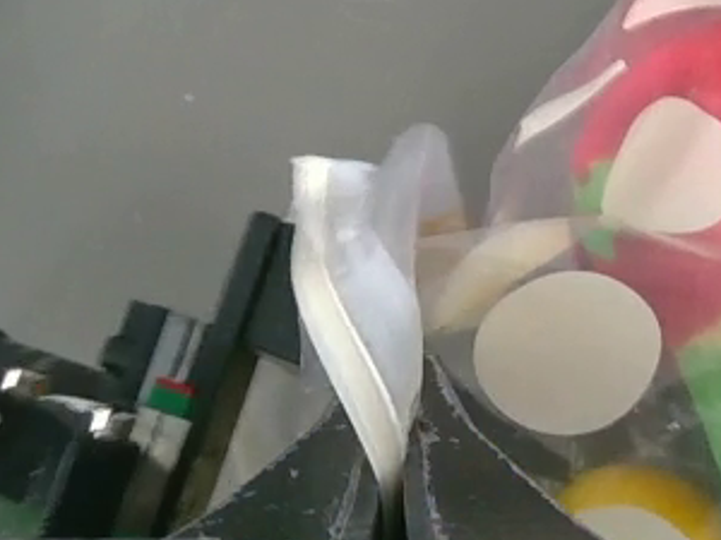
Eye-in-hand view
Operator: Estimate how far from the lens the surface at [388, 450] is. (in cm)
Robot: 10.1 cm
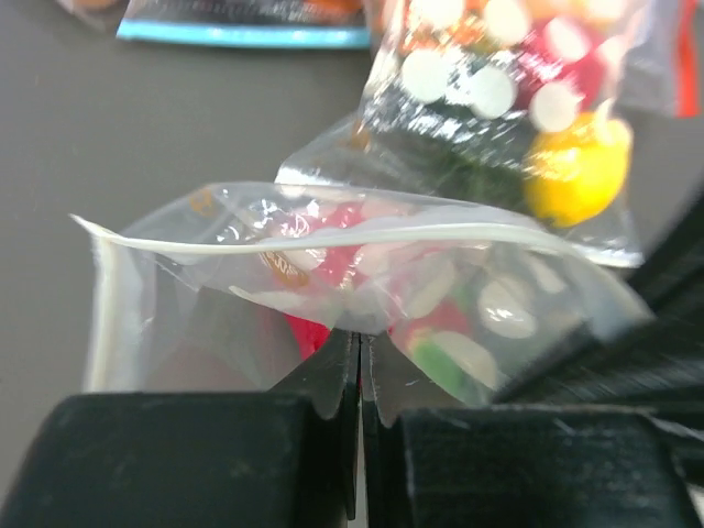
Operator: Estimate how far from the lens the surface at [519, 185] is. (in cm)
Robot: 28.7 cm
